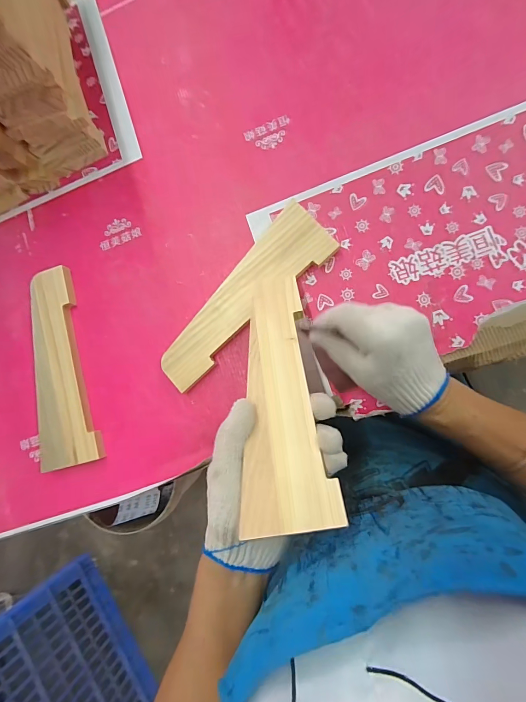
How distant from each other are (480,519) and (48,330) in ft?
1.553

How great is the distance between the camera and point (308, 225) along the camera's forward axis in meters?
0.378

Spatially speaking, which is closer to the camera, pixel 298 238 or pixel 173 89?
pixel 298 238

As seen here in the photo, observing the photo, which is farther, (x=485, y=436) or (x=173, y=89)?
(x=173, y=89)

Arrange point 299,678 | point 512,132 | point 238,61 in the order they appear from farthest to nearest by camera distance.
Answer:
point 238,61
point 512,132
point 299,678

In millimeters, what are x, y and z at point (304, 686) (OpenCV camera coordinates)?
(22, 174, 174)

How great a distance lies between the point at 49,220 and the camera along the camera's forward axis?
444 mm

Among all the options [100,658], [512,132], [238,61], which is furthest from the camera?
[100,658]

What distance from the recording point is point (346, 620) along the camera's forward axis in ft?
0.597

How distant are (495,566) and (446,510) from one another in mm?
64

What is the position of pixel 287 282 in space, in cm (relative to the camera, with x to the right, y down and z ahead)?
(2.6, -7.4, 36.0)

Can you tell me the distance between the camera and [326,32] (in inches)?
16.35

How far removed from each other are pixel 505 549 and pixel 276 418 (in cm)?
16.7

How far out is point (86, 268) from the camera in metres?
0.431

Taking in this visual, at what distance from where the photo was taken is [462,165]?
14.73 inches

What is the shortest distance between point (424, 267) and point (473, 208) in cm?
8.3

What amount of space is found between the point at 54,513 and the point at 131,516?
0.468 m

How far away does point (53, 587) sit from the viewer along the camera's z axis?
3.460ft

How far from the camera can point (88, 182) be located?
0.439 meters

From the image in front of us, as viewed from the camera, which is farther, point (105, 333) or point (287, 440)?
point (105, 333)

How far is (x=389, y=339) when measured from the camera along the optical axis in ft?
0.948

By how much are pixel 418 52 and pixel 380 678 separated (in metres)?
0.562

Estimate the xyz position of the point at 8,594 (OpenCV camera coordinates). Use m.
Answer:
(-0.966, 0.924, 1.273)
